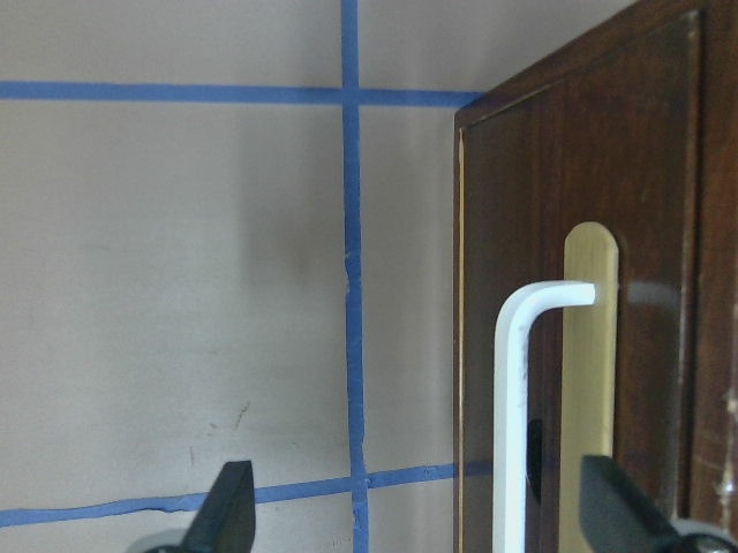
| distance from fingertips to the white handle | 69 millimetres |
